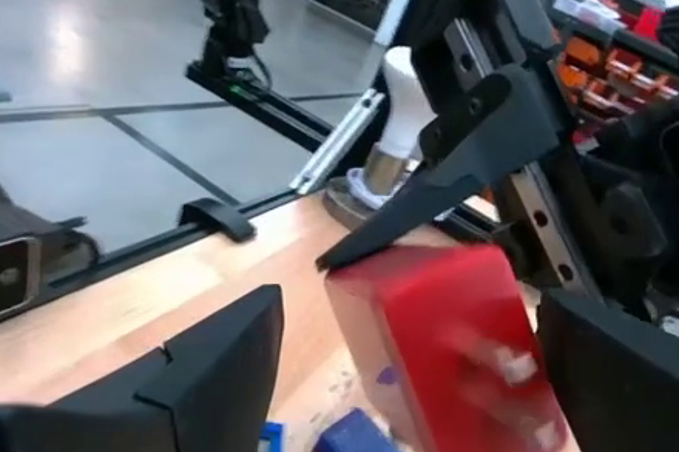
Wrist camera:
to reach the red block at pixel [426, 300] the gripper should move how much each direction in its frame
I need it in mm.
2 mm right / 7 mm up / 11 mm back.
